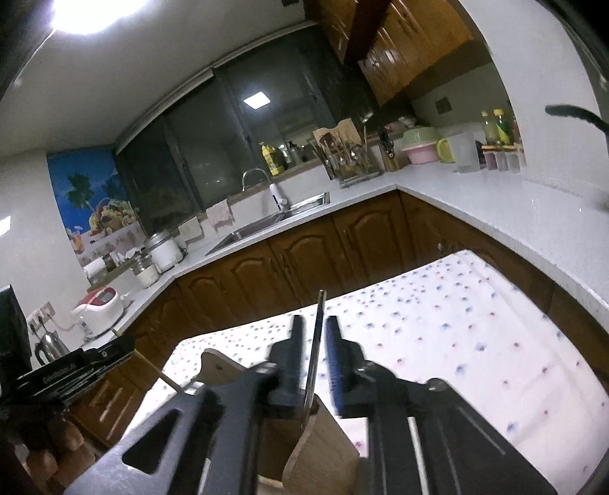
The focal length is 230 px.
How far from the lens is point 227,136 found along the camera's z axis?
1644 mm

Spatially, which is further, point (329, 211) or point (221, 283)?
point (221, 283)

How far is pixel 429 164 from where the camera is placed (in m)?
1.16

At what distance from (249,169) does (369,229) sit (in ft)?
3.68

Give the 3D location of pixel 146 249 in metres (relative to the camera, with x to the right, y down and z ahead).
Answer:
(-1.253, -0.090, 1.488)

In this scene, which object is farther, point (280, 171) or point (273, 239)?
point (280, 171)

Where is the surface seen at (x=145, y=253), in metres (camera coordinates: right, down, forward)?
(-1.226, -0.059, 1.442)

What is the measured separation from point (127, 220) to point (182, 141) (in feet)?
2.99

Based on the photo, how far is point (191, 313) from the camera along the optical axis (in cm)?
139.1

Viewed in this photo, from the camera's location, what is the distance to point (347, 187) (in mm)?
1439

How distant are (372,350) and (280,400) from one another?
28.9 cm

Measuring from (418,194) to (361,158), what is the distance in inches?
26.64

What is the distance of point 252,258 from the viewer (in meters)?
1.25

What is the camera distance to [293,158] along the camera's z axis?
157.3cm

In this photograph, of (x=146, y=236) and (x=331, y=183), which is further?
(x=146, y=236)

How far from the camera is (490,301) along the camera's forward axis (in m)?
0.28

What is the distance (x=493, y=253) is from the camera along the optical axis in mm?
396
